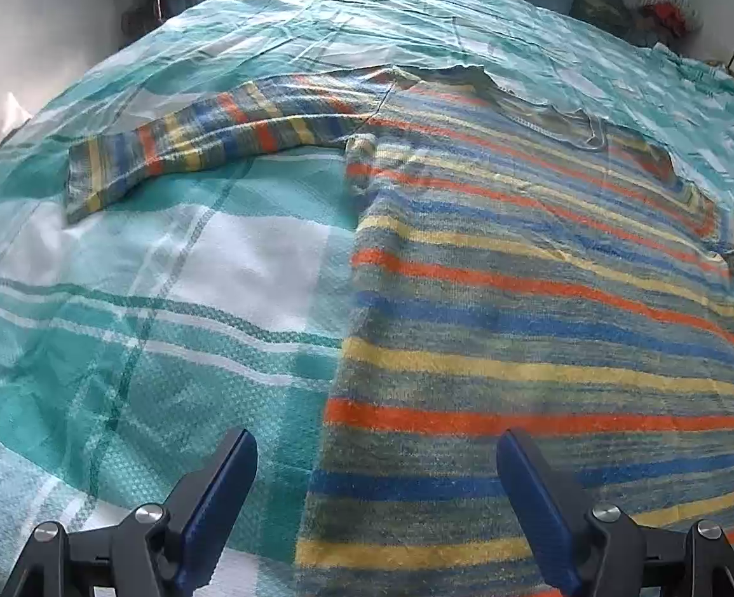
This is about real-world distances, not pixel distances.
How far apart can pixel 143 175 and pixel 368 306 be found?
195mm

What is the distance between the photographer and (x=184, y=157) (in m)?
0.24

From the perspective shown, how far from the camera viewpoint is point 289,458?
13.3cm

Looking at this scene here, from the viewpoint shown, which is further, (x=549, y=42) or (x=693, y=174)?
(x=549, y=42)

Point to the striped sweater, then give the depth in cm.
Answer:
(528,301), 19.4 cm

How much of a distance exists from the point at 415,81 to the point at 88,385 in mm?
379

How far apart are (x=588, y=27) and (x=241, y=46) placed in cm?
142.9

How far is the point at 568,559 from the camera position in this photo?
0.06 metres

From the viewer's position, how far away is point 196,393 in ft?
0.47

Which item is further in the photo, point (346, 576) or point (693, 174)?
point (693, 174)

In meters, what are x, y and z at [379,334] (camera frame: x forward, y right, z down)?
(0.168, 0.005, 0.016)

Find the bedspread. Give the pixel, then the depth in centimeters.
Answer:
(115, 326), 15.8 centimeters

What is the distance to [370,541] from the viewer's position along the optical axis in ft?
0.38

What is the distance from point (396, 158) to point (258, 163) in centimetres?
9.6

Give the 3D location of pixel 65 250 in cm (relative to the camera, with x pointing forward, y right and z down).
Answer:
(18.8, -18.7, -3.4)

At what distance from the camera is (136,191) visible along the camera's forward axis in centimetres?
22.8

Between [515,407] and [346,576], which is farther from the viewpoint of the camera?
[515,407]

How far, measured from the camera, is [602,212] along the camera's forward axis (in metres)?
0.27

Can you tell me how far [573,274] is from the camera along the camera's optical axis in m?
0.21
